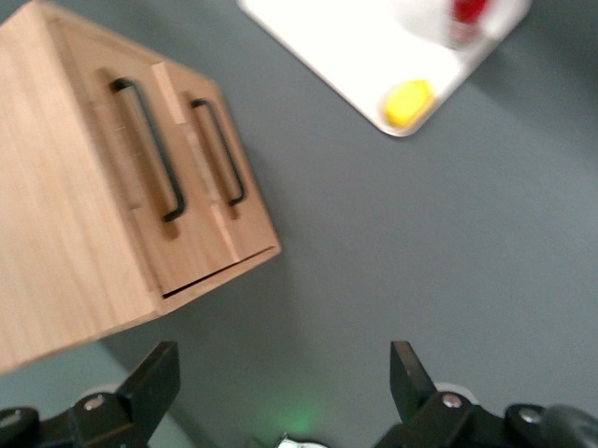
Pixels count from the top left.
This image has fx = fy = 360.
Verify: point [231, 231] has smaller depth from the camera than point [33, 245]. Write 1 for yes and 0 for no.

0

Verify: point [455, 371] has smaller depth from the camera than point [62, 252]. Write 1 for yes and 0 for no.

0

Verify: point [118, 359] has smaller depth from the camera than point [348, 173]. Write 1 for yes and 0 for no.

0

What's the depth to point [458, 283] (mm)? Roughly is fine.

582 mm

Give the 3D distance separating point [231, 231] and point [455, 371]. Give it in mm. Roughly is fine.

438 mm

What's the distance between point [62, 252] and point [458, 283] (mm)? Roughly is fine.

551 mm

